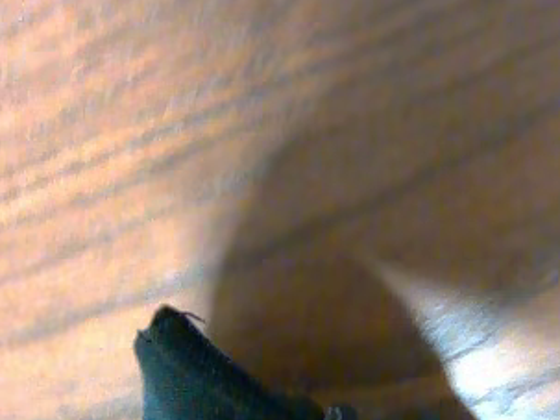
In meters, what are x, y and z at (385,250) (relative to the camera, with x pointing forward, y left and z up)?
(0.131, -0.023, -0.009)

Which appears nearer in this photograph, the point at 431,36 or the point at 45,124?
the point at 431,36

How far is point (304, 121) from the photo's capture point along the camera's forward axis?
135mm

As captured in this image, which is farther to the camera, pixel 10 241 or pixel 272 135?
pixel 10 241

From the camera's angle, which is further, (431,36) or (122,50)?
(122,50)

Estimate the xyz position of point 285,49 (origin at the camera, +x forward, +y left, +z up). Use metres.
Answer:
(0.135, -0.002, 0.036)

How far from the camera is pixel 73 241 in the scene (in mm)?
153

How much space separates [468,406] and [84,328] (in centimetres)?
9.6

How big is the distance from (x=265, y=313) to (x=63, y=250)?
2.15 inches

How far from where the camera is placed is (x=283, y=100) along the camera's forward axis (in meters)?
0.136

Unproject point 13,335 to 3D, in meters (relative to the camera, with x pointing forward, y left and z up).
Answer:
(0.161, 0.070, -0.033)

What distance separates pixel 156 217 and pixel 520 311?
8.6cm

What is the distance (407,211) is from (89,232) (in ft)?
0.257

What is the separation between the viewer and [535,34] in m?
0.120

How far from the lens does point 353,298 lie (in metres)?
0.134

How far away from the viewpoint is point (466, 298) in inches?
5.00

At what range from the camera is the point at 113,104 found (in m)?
0.147

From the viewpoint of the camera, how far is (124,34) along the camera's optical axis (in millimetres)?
145

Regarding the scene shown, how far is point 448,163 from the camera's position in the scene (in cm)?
12.6

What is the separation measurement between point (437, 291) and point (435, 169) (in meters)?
0.027

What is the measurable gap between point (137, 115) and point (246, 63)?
3.0cm
